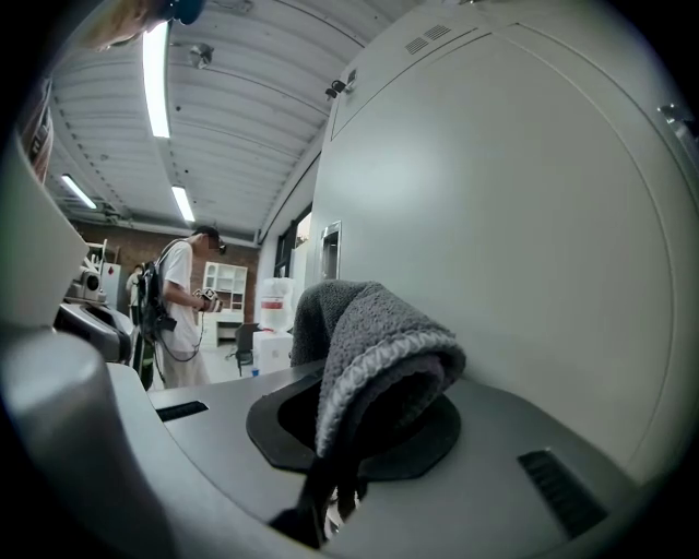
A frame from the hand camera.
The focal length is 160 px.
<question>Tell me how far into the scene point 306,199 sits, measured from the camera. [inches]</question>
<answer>91.7 in</answer>
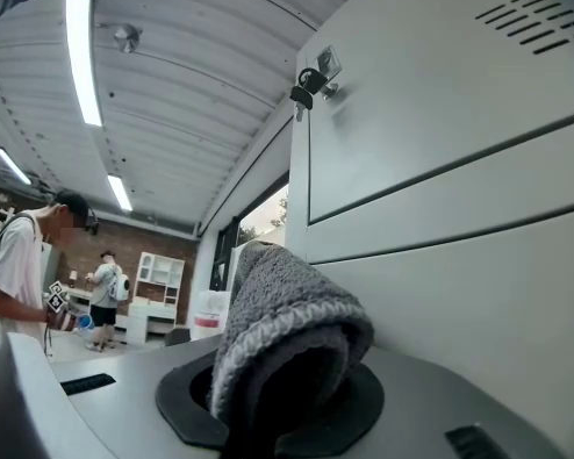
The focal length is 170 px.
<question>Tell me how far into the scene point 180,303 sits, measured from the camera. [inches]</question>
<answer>134.0 in</answer>
